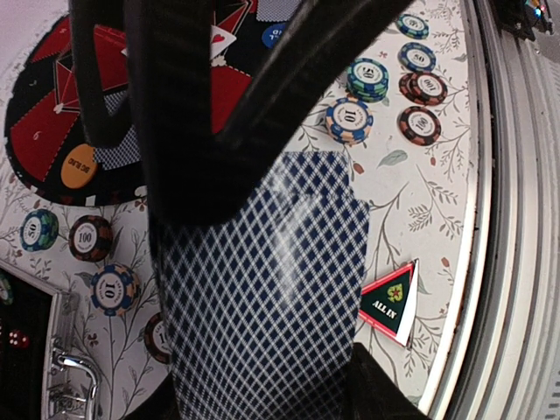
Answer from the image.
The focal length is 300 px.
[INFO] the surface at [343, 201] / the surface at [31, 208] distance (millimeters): 330
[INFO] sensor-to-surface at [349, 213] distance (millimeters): 70
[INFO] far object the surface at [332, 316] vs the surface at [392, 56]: surface at [392, 56]
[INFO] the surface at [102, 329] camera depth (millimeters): 205
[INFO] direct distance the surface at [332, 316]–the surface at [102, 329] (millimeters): 222
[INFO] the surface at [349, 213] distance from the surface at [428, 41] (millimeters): 325
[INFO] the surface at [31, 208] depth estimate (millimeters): 245
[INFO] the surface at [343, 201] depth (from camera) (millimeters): 70
